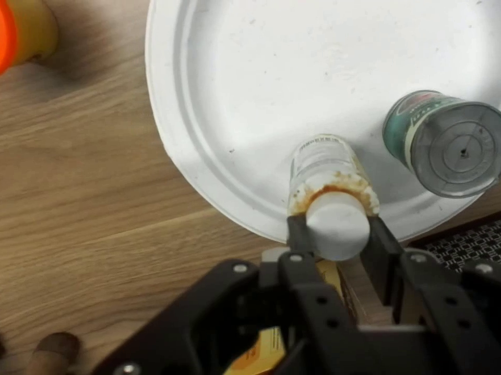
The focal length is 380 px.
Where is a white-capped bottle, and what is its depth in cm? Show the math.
Position in the image: (337, 229)
Endpoints: (297, 215), (368, 179)
Span in the image = sqrt((368 - 297)**2 + (215 - 179)**2) = 80 px
Physical span ~ 3.5 cm
Distance from the camera = focal length * physical span / span in the image = 380 * 3.5 / 80 = 16.6 cm
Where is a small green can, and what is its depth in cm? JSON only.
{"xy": [463, 148], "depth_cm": 17.1}
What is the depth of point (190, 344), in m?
0.09
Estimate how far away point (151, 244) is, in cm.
27.7
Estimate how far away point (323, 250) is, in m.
0.16
